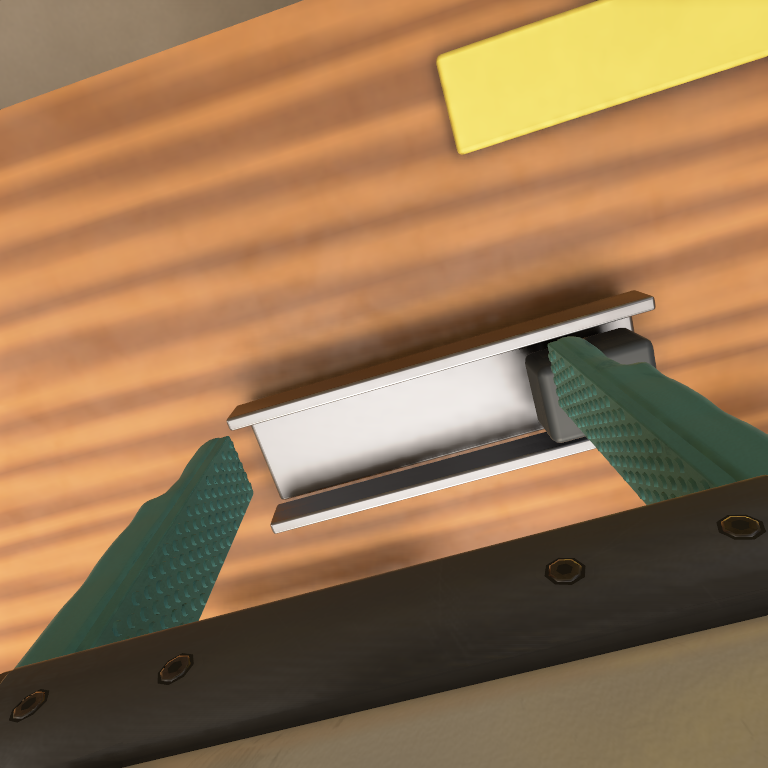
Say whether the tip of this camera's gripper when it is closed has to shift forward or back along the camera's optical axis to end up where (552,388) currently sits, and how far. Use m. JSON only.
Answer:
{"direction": "forward", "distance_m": 0.093}

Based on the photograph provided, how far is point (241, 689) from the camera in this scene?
0.205 feet

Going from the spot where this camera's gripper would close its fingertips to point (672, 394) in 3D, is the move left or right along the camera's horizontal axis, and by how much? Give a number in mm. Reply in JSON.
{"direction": "right", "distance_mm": 60}

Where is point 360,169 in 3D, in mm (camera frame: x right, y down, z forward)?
(-13, -120, 302)

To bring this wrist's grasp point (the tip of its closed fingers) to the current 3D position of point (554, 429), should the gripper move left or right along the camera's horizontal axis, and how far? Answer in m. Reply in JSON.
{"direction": "right", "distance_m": 0.087}

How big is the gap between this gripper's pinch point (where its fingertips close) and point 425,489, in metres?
0.14

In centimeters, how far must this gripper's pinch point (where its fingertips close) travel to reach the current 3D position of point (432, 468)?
14.9

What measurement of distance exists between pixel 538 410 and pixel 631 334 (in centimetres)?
6.3

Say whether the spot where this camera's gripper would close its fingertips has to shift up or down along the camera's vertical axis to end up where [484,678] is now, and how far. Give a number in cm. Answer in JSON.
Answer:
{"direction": "down", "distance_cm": 1.8}

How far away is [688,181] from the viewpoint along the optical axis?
304 millimetres

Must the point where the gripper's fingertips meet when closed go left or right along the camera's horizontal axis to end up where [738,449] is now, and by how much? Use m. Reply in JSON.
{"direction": "right", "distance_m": 0.058}

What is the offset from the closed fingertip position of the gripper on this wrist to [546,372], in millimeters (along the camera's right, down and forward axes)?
(80, -19, 91)

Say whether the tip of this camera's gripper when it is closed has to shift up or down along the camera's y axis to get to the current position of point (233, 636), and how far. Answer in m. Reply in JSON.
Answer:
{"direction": "down", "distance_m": 0.021}

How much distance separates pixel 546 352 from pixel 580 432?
4.7 cm

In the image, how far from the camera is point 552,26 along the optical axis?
0.27m

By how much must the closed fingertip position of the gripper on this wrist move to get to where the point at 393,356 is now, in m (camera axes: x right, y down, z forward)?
(0.002, -0.030, 0.150)

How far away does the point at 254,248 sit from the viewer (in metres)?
0.32

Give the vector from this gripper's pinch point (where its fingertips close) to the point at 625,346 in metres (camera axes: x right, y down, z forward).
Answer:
(0.119, -0.032, 0.088)

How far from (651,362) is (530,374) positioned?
0.06m

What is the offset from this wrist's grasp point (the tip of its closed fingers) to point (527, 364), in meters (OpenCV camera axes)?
(0.076, -0.024, 0.115)
